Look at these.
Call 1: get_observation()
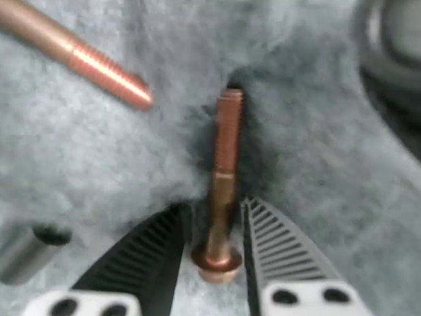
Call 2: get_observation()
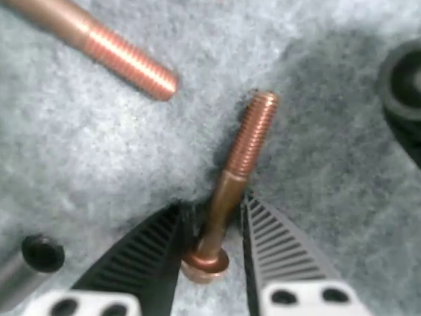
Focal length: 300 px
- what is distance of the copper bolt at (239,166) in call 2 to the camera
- 10.3 cm
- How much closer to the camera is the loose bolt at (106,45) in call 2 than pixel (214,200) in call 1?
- 3.5 cm
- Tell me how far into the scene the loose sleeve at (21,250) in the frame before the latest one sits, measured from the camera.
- 12.6 cm
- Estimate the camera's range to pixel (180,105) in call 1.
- 11.1 cm
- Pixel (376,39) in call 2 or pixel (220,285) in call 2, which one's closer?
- pixel (376,39) in call 2
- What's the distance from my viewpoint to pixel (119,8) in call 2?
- 7.9 cm
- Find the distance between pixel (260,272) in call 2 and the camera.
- 8.5 cm
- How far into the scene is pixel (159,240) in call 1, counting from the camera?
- 10.3 cm
